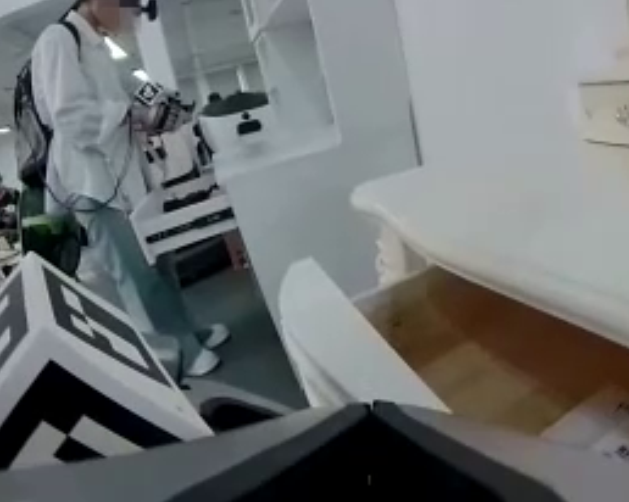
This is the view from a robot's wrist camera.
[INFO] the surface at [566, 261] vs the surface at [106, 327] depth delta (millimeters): 51
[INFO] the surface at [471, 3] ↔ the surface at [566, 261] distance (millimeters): 707
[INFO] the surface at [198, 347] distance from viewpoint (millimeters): 1450
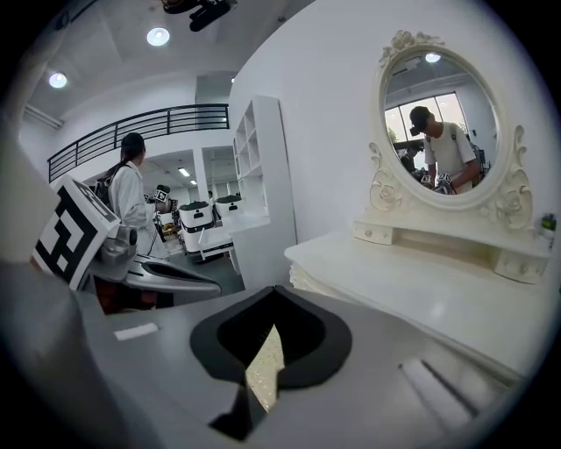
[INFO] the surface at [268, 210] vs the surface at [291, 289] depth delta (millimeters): 980
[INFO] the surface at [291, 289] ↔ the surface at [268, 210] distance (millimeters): 999
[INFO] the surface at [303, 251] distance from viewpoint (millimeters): 514
